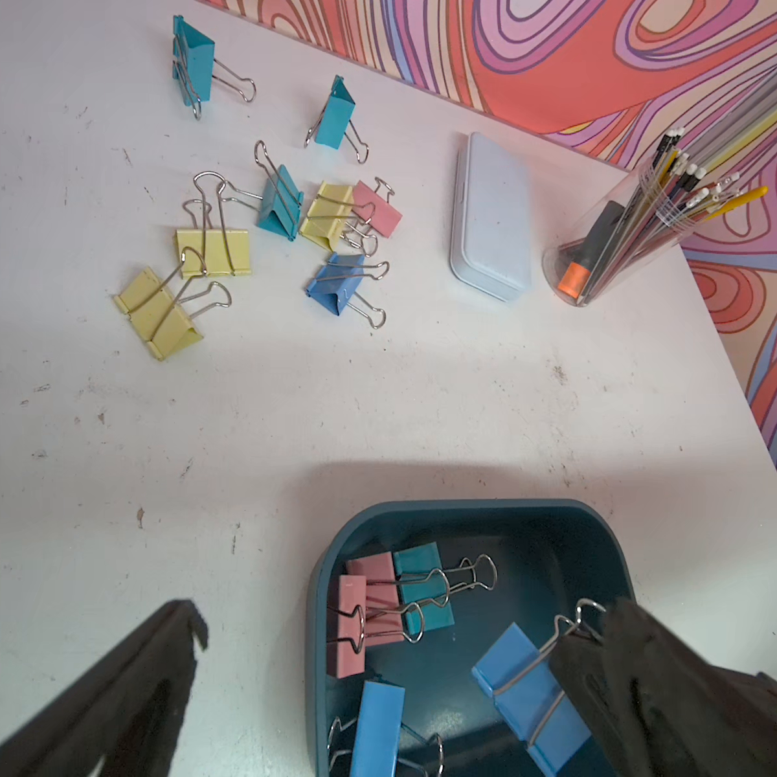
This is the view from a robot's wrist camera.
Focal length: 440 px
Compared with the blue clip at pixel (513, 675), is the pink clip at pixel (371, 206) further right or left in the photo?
left

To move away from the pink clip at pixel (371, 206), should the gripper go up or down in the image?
down

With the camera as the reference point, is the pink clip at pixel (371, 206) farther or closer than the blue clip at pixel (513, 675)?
farther

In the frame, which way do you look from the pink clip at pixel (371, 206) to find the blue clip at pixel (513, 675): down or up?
down

